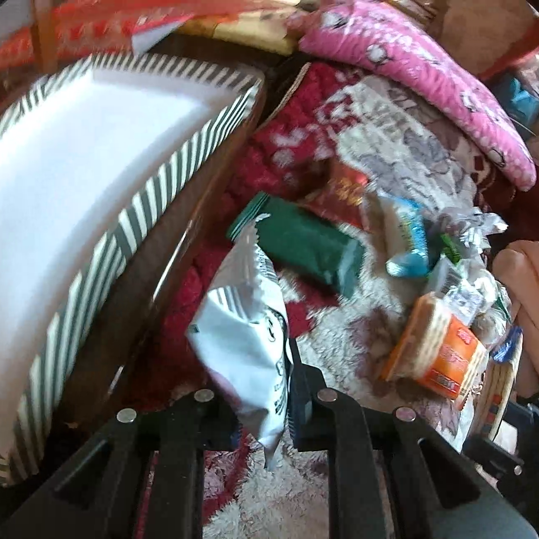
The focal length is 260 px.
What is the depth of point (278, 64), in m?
0.381
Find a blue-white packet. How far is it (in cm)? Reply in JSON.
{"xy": [408, 245], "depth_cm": 18.0}
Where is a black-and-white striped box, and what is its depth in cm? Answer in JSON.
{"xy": [168, 183], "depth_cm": 12.9}
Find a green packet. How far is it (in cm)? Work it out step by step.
Position in the image: (300, 245)
Edges: (241, 211), (360, 271)
Size in the image = √((360 - 241)² + (271 - 211)²) = 133 px
Real size ≈ 9.7 cm
Distance = focal length × real size / size in the image = 260 × 9.7 / 133 = 19.0 cm
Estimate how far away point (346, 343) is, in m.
0.160
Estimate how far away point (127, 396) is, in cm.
12.5
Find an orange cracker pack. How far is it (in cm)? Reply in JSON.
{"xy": [433, 353], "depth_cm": 14.3}
